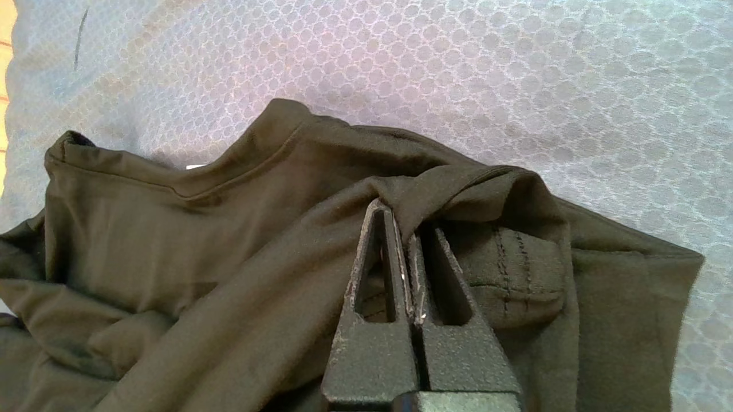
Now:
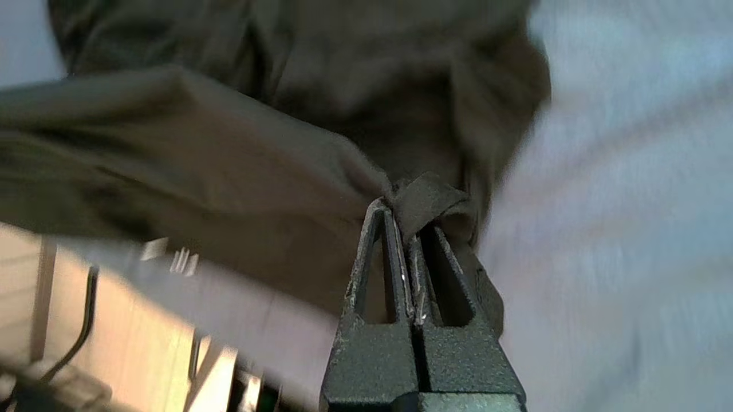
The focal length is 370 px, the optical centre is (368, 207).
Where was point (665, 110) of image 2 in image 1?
out of view
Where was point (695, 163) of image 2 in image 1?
out of view
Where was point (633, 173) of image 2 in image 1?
out of view
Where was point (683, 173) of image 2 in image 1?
out of view
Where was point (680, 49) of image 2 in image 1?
out of view
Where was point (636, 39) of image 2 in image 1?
out of view
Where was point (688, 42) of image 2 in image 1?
out of view
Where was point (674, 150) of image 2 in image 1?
out of view
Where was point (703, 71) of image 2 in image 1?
out of view
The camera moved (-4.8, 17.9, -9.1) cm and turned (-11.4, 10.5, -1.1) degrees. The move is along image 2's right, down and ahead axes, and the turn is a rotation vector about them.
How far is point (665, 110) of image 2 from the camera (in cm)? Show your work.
Match in image 1: out of view, so can't triangulate
Depth by eye ≈ 22.2 cm
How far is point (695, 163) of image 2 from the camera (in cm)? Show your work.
Match in image 1: out of view, so can't triangulate
Depth by eye ≈ 21.8 cm
